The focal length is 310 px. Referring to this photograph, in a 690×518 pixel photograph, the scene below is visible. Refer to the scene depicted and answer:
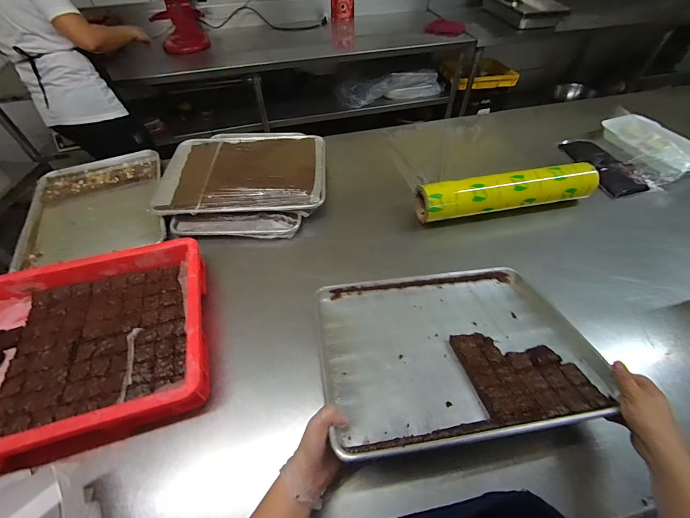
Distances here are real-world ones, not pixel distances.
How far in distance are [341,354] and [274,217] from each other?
411 mm

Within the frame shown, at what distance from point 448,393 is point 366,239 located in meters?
0.42

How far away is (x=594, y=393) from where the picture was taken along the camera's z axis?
0.45 m

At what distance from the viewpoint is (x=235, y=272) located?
2.351 ft

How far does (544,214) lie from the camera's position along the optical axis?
0.83 m

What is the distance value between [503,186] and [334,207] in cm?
41.9

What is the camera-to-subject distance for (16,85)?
136.5 cm

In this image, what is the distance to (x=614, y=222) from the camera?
0.79 meters

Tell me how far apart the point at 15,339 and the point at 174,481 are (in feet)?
1.39

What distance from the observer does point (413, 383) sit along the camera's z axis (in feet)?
1.57

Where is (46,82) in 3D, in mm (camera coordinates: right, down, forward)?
(-1101, -651, 1153)

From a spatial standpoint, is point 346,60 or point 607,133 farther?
point 346,60

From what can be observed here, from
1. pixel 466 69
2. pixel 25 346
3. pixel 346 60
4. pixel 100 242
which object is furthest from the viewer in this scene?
pixel 346 60

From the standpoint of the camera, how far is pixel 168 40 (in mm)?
1674

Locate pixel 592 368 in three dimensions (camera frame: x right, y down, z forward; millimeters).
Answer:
(392, 174, 495)

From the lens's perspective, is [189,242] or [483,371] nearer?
[483,371]

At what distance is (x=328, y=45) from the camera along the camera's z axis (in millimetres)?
2013

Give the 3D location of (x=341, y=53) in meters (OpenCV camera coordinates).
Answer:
(-0.025, -1.392, 2.117)

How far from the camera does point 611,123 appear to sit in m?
0.98

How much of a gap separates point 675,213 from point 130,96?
2.25m

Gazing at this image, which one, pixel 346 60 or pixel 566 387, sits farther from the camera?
pixel 346 60

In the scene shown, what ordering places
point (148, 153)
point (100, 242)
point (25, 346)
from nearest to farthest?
point (25, 346) → point (100, 242) → point (148, 153)

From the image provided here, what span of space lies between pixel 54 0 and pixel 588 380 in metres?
1.81
